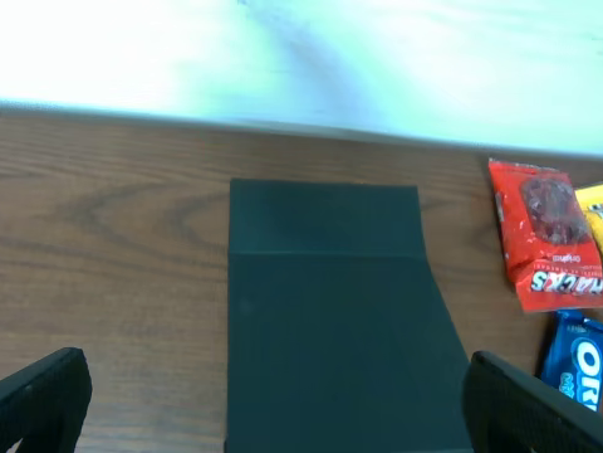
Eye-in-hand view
Input: How far are the tips of the gripper jaws from the red snack packet at (553, 262)? Give it in metres.
Output: 0.411 m
Input: Distance the end effector must still advance to come level with the Oreo packet at (587, 339)? Give it in metres.
Output: 0.225 m
Input: Relative to my gripper, is the Oreo packet at (587, 339) on the left or the right?
Output: right
